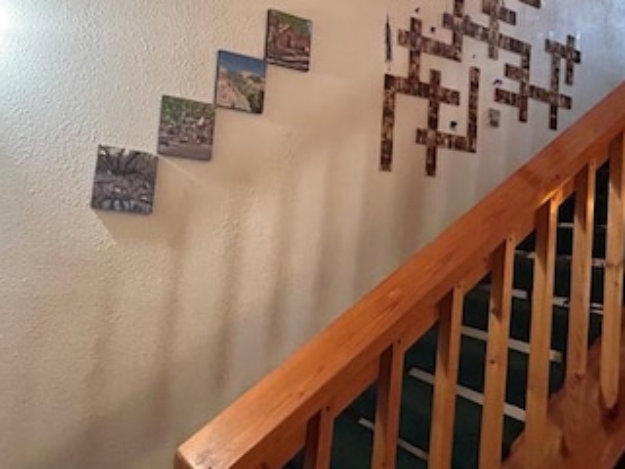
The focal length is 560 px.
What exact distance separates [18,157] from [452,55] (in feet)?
5.78

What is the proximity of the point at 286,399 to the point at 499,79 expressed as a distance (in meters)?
2.11

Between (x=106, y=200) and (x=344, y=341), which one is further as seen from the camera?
(x=106, y=200)

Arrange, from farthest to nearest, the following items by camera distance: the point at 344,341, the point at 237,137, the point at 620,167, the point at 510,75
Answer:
the point at 510,75 > the point at 237,137 > the point at 620,167 > the point at 344,341

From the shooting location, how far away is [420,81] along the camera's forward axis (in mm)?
2296

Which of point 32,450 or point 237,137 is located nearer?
point 32,450

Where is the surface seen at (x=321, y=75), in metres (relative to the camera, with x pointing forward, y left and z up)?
(2.02, -0.02, 0.59)

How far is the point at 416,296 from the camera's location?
3.36 ft

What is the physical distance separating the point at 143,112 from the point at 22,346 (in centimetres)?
77

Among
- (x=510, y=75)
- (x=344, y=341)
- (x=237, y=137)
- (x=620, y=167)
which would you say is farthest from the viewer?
(x=510, y=75)

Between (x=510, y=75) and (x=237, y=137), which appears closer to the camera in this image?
(x=237, y=137)

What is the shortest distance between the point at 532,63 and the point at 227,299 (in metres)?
1.86

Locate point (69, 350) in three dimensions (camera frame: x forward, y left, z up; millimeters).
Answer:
(1579, 719, -339)

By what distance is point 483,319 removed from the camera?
2161 millimetres

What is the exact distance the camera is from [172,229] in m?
1.73

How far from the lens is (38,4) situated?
146 centimetres

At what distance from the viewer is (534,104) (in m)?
2.75

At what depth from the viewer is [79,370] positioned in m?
1.60

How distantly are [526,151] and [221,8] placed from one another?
163 cm

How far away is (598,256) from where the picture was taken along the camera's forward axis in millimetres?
2307

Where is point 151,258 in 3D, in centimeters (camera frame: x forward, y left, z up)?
(170, 51, -7)

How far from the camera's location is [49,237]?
1527 millimetres

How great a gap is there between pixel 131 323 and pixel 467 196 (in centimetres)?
153
